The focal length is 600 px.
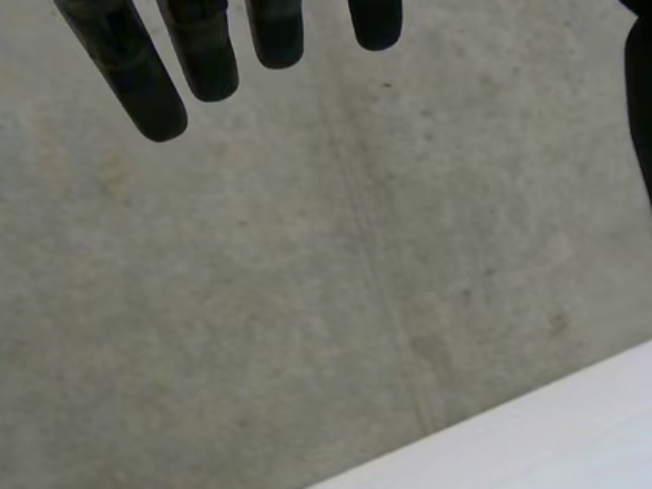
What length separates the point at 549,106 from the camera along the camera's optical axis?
2.417 ft

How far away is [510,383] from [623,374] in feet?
0.447

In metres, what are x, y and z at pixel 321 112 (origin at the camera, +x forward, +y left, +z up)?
(0.680, 0.004, 0.146)

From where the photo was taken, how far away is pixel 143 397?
645 mm

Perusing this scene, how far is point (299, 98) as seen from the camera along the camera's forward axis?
0.676 m

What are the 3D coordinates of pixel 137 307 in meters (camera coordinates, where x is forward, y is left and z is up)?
(0.643, 0.193, -0.066)

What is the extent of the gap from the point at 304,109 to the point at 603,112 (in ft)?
1.289

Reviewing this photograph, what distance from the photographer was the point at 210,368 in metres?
0.656

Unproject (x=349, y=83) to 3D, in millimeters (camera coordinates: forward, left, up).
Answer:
(687, -27, 181)

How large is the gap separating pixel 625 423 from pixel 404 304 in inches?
10.57

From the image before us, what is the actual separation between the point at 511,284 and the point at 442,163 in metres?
0.172

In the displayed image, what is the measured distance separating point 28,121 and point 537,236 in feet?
1.884

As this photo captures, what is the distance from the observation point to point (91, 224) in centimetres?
63.6

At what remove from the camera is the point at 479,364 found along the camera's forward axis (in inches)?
28.10

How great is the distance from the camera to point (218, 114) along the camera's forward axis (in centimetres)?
65.9

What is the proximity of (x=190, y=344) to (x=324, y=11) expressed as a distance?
0.392 metres

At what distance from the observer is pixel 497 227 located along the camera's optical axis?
721 millimetres

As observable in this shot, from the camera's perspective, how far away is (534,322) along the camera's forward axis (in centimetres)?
73.0
